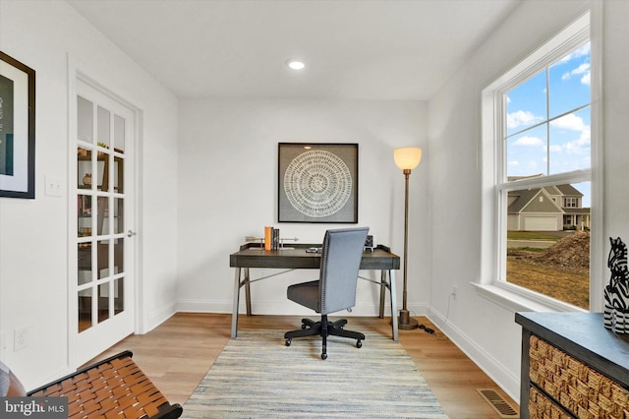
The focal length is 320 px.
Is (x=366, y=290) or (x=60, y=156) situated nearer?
(x=60, y=156)

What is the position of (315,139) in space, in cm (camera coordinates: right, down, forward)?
(2, -78, 359)

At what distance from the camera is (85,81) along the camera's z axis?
2277mm

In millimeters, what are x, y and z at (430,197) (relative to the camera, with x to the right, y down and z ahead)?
(1263, -133, 3492)

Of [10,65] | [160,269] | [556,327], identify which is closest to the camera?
[556,327]

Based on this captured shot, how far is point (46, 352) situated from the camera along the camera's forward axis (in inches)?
74.7

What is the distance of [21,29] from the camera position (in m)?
1.71

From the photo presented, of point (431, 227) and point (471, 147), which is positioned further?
point (431, 227)

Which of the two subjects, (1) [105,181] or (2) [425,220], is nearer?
(1) [105,181]

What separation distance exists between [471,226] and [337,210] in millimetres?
1428

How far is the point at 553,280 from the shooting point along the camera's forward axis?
1827 millimetres

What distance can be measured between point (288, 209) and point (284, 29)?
6.05ft

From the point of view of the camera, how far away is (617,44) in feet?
4.33

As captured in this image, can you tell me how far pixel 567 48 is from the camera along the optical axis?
1715 millimetres

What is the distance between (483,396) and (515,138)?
168 cm

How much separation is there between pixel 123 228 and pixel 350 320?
2.36 m

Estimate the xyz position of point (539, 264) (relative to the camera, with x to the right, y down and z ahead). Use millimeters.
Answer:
(1363, 331, 1955)

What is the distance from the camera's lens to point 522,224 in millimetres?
2123

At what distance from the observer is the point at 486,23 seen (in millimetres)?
2133

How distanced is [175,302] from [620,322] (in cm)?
365

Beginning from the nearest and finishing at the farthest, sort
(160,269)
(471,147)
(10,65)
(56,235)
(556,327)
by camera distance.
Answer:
(556,327)
(10,65)
(56,235)
(471,147)
(160,269)

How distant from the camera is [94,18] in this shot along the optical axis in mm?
2141

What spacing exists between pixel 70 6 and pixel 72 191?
3.81ft
